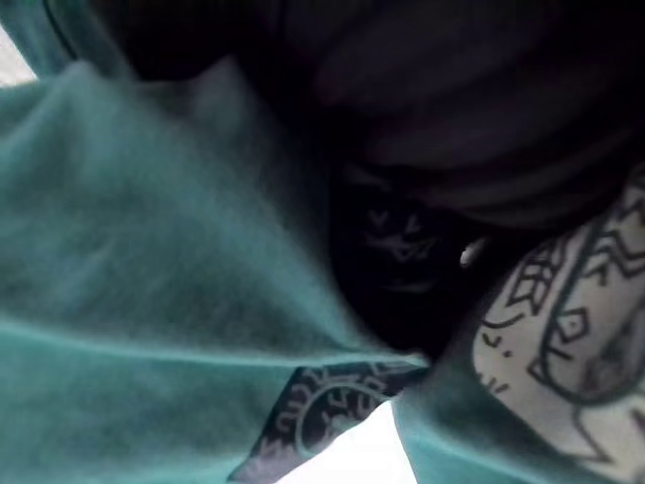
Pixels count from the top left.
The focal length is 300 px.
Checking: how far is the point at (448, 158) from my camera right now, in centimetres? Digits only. 7.3
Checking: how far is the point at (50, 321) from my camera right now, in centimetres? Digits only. 9.5
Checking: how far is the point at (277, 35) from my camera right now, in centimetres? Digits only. 7.7
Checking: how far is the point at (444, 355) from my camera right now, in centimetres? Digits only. 8.8
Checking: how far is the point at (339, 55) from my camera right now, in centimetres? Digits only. 6.9
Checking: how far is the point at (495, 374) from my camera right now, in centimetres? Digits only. 7.7
